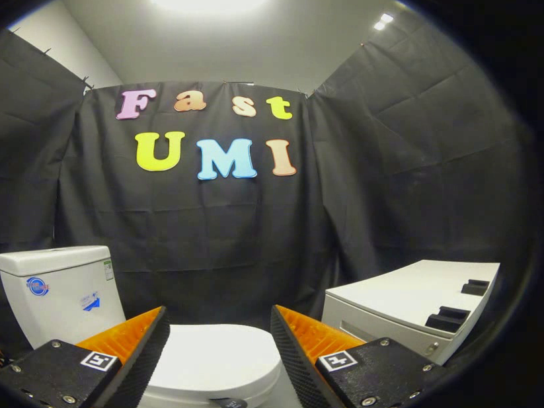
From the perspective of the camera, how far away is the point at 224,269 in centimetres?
119.8

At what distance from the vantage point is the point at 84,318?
282 millimetres

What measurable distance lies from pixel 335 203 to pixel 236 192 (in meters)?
0.600

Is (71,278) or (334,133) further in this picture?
(334,133)

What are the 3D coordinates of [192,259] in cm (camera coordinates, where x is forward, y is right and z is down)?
(114.9, -46.1, 37.7)

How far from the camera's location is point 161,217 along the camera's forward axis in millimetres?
1128

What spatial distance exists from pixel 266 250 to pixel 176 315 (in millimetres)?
749

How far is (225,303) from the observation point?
1.163 metres

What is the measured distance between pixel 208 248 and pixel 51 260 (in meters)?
0.961

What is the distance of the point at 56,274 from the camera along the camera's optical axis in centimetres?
24.9

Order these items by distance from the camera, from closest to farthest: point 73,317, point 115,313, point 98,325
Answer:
point 73,317
point 98,325
point 115,313

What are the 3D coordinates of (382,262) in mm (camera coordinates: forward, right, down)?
(905, 560, 311)

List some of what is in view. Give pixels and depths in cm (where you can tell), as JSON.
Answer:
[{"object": "small dark tag", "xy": [230, 405]}, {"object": "white tank", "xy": [61, 293], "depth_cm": 24.4}]

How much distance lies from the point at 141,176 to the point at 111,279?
0.858 meters

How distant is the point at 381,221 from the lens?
3.090 feet

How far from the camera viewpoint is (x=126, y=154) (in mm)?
1095

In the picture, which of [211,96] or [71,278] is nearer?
[71,278]

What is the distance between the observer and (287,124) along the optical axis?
1491 millimetres
